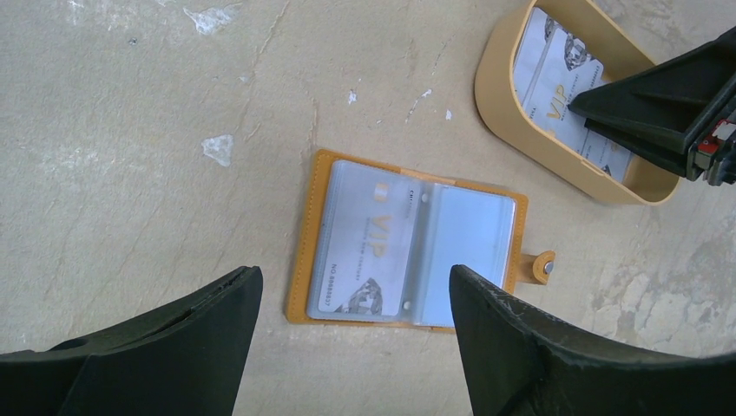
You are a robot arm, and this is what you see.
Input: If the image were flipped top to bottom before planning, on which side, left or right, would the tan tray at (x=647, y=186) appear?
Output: Right.
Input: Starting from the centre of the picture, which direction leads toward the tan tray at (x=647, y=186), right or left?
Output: Right.
